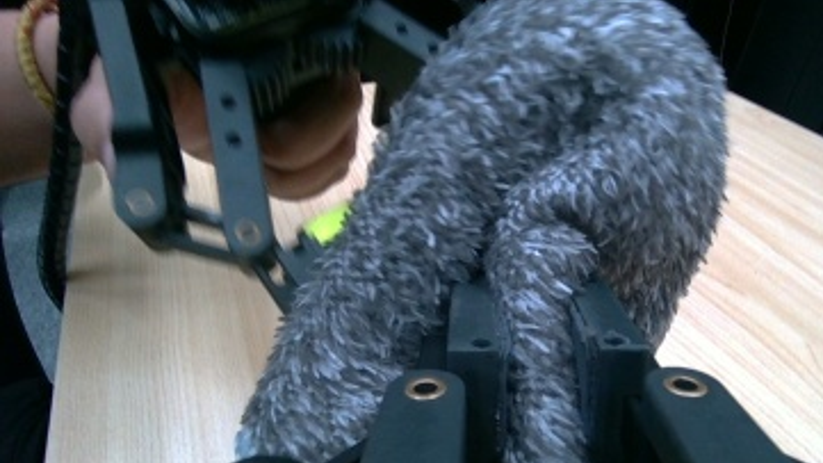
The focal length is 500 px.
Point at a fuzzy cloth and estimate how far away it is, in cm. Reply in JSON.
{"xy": [536, 226], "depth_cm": 8.6}
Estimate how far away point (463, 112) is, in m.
0.09
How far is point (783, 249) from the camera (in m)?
0.34
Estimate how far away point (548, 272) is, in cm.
8.5
